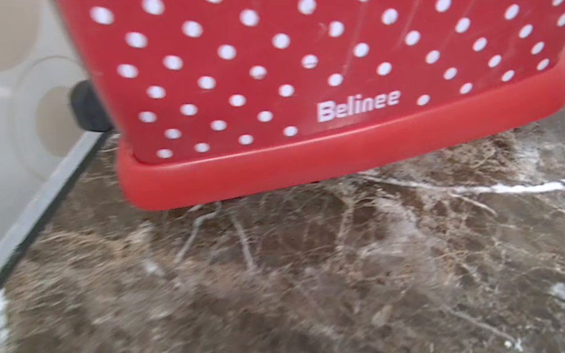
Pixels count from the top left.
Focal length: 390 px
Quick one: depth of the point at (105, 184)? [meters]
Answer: The depth is 0.259 meters.
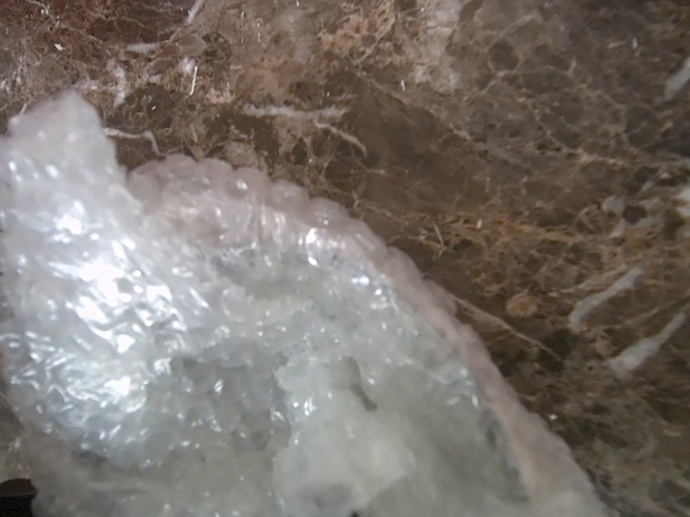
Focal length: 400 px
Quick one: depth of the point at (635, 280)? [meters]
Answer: The depth is 0.121 meters.
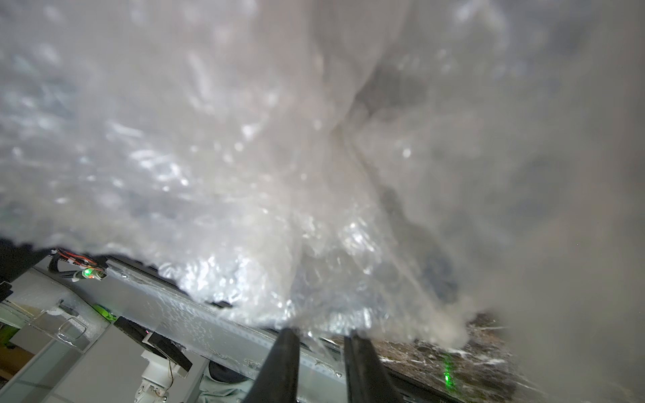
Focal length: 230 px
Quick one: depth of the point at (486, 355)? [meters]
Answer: The depth is 0.185 meters.
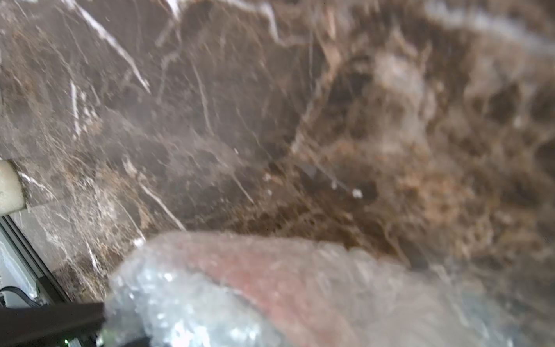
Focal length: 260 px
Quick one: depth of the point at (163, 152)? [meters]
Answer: The depth is 0.153 meters.
